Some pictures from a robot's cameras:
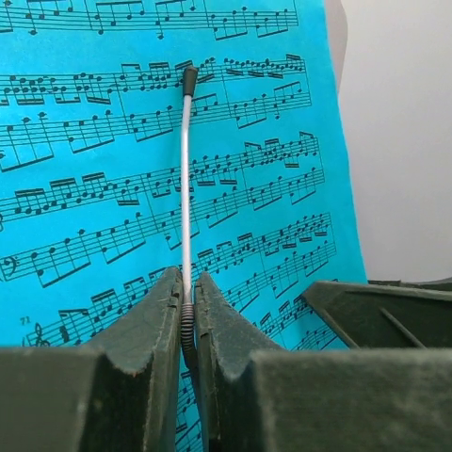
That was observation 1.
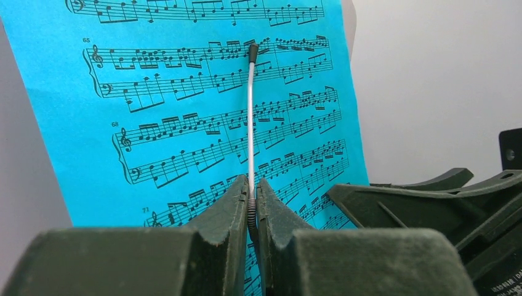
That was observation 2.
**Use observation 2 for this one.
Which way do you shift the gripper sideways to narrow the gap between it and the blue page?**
Left.

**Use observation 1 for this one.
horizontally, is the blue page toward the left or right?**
Left.

